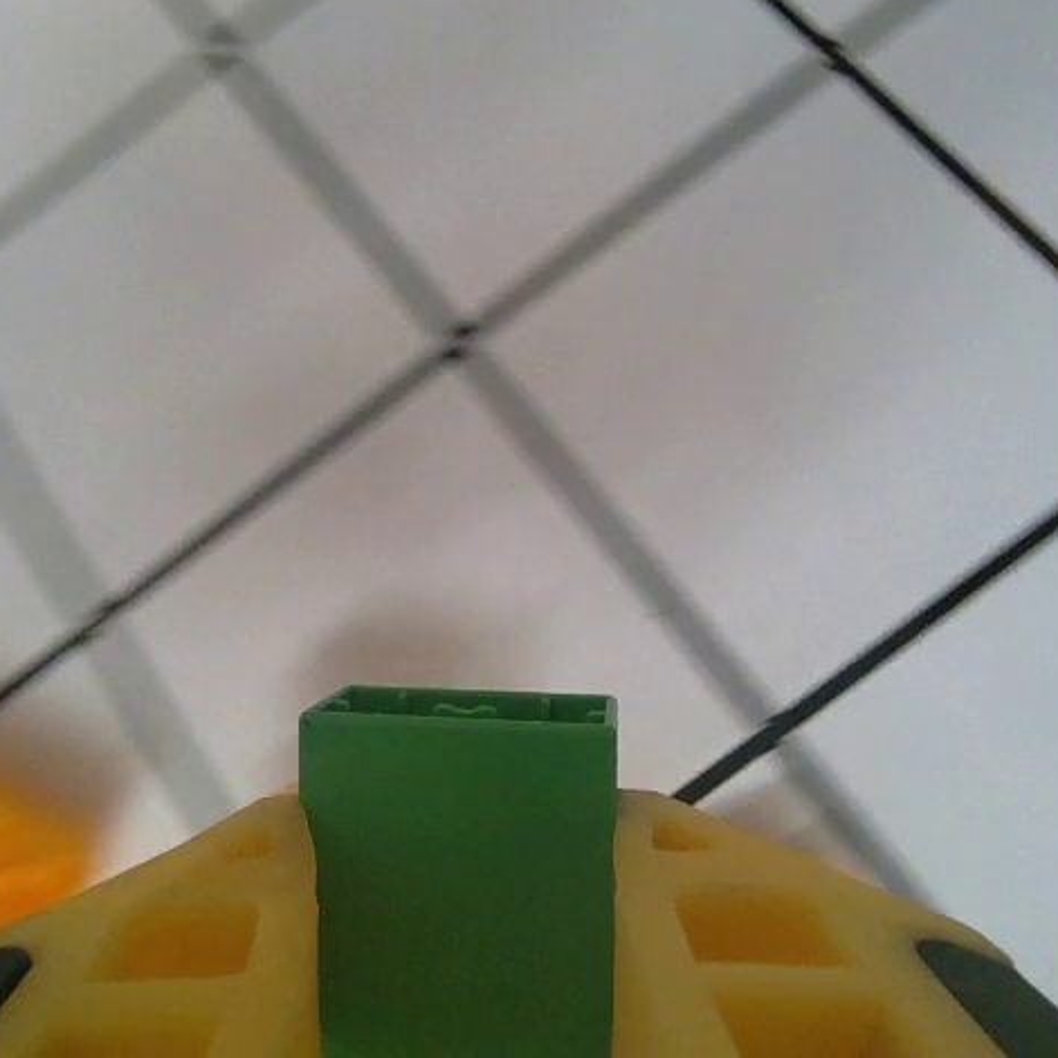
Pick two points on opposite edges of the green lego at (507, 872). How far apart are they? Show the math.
True span ≈ 2.5 cm
Endpoints: (317, 872), (612, 872)
Span in the image = 612 - 317 = 295 px
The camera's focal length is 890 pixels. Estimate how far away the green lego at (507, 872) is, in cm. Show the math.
Depth = focal length × true span / span in the image = 890 × 2.5 / 295 = 7.5 cm
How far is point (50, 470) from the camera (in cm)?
20.2
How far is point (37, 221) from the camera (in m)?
0.216
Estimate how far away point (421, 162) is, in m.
0.199
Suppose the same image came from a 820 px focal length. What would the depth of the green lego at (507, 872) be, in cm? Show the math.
Depth = focal length × true span / span in the image = 820 × 2.5 / 295 = 6.9 cm
